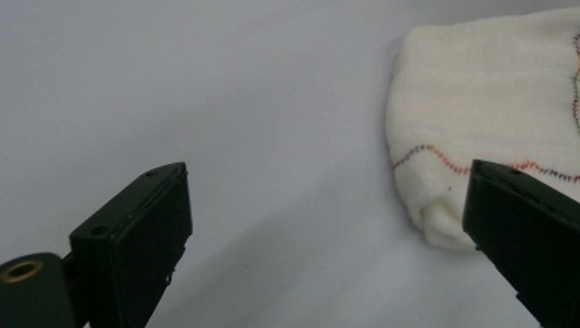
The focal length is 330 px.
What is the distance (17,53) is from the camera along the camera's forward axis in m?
0.185

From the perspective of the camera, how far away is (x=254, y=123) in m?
0.176

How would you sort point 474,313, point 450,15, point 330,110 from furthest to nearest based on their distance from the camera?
point 450,15 > point 330,110 > point 474,313

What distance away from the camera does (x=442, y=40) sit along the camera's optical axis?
0.204 metres

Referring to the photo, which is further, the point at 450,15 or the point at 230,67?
the point at 450,15

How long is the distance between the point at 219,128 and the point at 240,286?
80mm

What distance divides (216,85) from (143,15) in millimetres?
79

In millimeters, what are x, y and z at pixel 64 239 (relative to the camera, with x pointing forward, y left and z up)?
(135, 92, -31)

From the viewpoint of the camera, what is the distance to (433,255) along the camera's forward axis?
0.147 m

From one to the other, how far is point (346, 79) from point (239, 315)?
143 mm

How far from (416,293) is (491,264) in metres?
0.040

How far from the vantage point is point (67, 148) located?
15.7 centimetres

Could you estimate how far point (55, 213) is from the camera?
0.458 ft

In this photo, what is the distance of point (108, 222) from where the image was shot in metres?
0.065

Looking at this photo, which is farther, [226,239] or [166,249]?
[226,239]

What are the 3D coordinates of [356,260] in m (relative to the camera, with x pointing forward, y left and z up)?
(0.142, -0.028, -0.041)

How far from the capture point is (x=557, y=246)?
66 mm

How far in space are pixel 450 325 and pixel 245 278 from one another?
84 millimetres

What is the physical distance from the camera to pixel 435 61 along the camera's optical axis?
0.196 meters

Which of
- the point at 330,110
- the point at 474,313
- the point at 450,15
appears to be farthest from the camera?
the point at 450,15

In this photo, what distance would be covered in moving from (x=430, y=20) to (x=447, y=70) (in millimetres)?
76

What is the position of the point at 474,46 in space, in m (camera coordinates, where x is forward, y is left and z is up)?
(0.199, -0.114, 0.073)

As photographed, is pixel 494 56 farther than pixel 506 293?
Yes
